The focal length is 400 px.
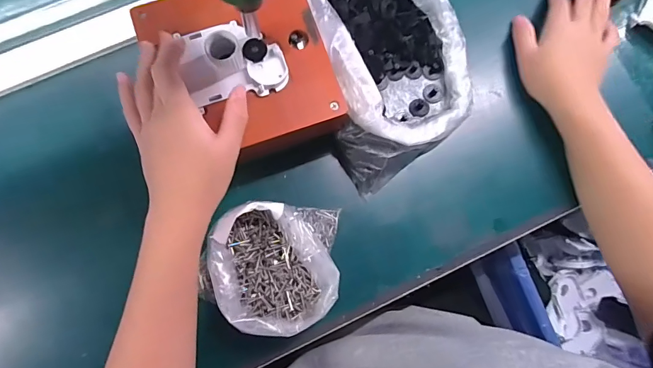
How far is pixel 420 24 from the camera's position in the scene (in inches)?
16.60

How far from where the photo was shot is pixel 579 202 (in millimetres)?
406

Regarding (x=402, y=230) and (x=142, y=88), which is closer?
(x=142, y=88)

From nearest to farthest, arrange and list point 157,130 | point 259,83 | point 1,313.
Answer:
point 157,130, point 259,83, point 1,313

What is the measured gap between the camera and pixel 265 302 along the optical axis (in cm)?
33.5

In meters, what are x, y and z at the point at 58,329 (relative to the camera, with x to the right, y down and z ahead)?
(-0.263, 0.142, 0.380)

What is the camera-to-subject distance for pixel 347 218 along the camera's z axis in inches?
15.40

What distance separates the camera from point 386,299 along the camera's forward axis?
0.381 meters

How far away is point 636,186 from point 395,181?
0.711 ft

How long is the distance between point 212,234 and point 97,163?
0.537 ft

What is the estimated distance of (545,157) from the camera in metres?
0.417

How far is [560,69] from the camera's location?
15.74 inches

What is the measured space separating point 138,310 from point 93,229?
143mm

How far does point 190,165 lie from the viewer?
0.904ft

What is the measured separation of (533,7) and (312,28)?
0.273 metres

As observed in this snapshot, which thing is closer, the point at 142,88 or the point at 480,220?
the point at 142,88

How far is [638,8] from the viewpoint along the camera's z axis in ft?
1.485

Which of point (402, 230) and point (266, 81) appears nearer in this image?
point (266, 81)

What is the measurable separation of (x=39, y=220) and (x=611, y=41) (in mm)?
598

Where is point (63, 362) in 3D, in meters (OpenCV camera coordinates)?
(-0.257, 0.173, 0.377)

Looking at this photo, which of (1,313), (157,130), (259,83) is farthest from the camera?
(1,313)

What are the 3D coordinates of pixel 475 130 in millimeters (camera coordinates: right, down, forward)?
(157, -57, 425)

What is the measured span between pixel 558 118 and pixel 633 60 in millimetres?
128
